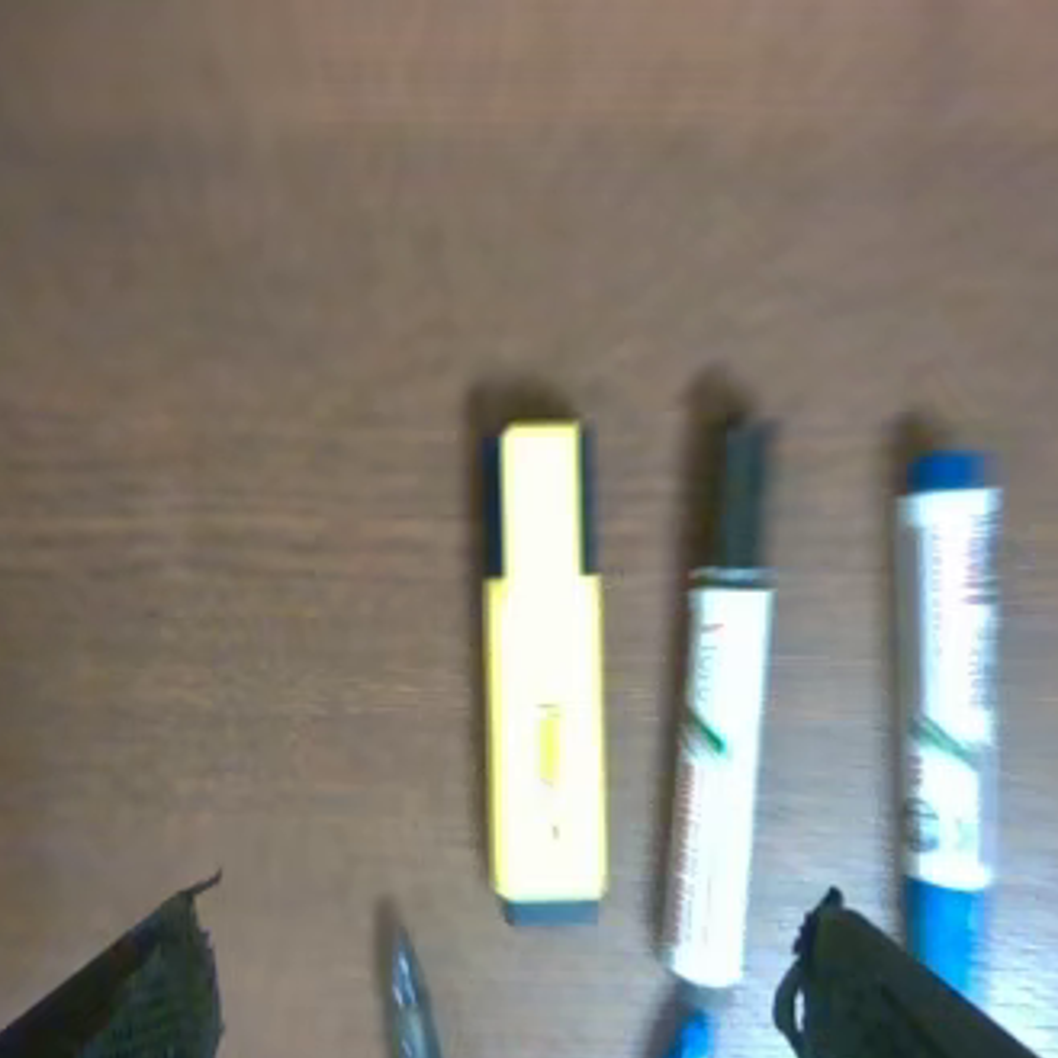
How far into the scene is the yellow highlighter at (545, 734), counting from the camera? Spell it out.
twenty-four centimetres

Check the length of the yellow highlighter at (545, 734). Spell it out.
twelve centimetres

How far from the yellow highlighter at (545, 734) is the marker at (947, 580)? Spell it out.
ten centimetres

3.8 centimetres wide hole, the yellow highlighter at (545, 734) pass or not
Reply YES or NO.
YES

